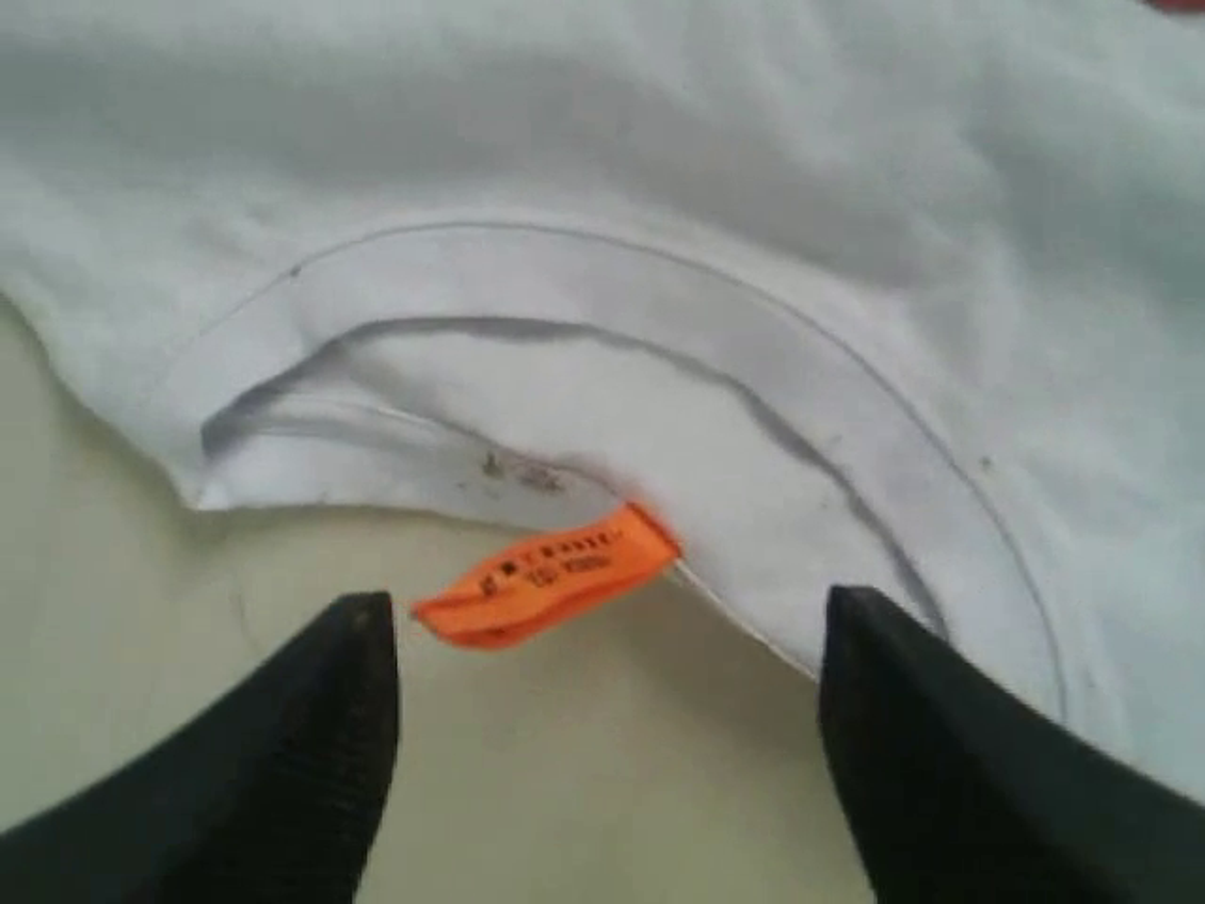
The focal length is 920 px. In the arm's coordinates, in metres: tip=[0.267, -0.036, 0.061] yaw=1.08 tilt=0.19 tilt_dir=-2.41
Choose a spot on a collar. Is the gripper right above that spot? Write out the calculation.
Collar: at (567, 304)
Going straight down, the gripper lands at: (672, 459)
Error right in the image ≈ -0.023 m
Error up in the image ≈ 0.031 m
Image right, in the arm's axes = (cos(yaw), sin(yaw)) = (cos(1.08), sin(1.08)) = (0.471, 0.882)
Image up, in the arm's axes = (-sin(yaw), cos(yaw)) = (-0.882, 0.471)
Move = error right · image right + error up · image up = -0.023 · (0.471, 0.882) + 0.031 · (-0.882, 0.471) = (-0.038, -0.006) m
New position = tip + move = (0.267, -0.036) + (-0.038, -0.006) = (0.229, -0.042) m
Length of the move = √((-0.038)² + (-0.006)²) = 0.038 m
Lined up (within 0.02 m)? 0.038 ≥ 0.02, so no
